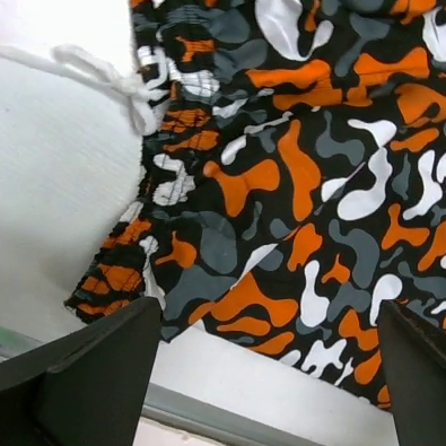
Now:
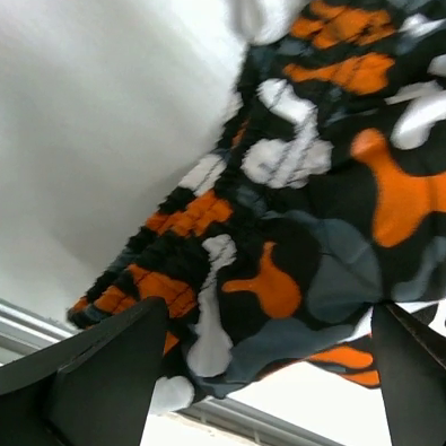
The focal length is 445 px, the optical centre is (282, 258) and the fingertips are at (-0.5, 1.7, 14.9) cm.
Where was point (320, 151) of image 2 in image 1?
[189, 180]
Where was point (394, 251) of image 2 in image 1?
[238, 217]
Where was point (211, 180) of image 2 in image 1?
[137, 213]
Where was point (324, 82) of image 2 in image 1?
[185, 149]
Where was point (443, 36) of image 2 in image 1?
[242, 117]
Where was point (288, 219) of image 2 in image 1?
[182, 218]
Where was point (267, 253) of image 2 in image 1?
[174, 237]
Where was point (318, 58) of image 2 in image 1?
[179, 138]
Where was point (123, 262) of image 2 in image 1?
[94, 266]
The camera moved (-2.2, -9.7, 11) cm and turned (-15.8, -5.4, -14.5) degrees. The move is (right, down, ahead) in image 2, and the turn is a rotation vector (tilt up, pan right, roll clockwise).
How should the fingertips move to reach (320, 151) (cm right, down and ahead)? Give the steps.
Same point in image 1: (189, 180)
Lens distortion: small
Without the rotation = (189, 180) rotated by (15.8, 5.4, 14.5) degrees = (266, 29)
Parallax in y = 29 - 151 = -122 px
Pixels from centre = 29 - 258 = -229 px
Depth = (focal length · move down - pixels from centre · move ahead) / parallax = (445 · (-9.7) - (-229) · 11) / (-122) = (-4316.5 - (-2519)) / (-122) = -1797.5 / (-122) = 14.7 cm
Right of the camera = (x - centre x) · depth / focal length = (320 - 282) · 14.7 / 445 = 1.3 cm
Down from the camera = (y - centre y) · depth / focal length = (151 - 258) · 14.7 / 445 = -3.5 cm
From the fingertips = (right, down, depth) - fingertips = (1.3, -3.5, 14.7) - (-0.5, 1.7, 14.9) = (1.8, -5.2, -0.2) cm
Would the fingertips close on that exact spot? no
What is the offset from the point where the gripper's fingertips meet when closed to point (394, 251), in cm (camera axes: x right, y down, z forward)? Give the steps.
Same point in image 1: (238, 217)
Lens distortion: small
Without the rotation = (238, 217) rotated by (15.8, 5.4, 14.5) degrees = (307, 83)
Parallax in y = 83 - 251 = -168 px
Pixels from centre = 83 - 258 = -175 px
Depth = (focal length · move down - pixels from centre · move ahead) / parallax = (445 · (-9.7) - (-175) · 11) / (-168) = (-4316.5 - (-1925)) / (-168) = -2391.5 / (-168) = 14.2 cm
Right of the camera = (x - centre x) · depth / focal length = (394 - 282) · 14.2 / 445 = 3.6 cm
Down from the camera = (y - centre y) · depth / focal length = (251 - 258) · 14.2 / 445 = -0.2 cm
From the fingertips = (right, down, depth) - fingertips = (3.6, -0.2, 14.2) - (-0.5, 1.7, 14.9) = (4.1, -1.9, -0.7) cm
Would the fingertips close on that exact spot? maybe
